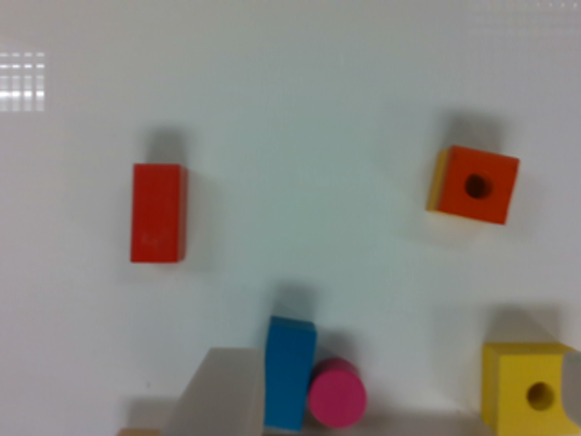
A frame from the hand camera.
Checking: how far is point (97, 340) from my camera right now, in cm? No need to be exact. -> 36 cm
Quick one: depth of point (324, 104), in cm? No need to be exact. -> 36 cm
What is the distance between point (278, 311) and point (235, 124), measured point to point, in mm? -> 124 mm
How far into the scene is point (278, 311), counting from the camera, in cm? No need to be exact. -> 36 cm
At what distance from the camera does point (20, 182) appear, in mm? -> 359 mm
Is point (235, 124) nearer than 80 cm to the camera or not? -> yep
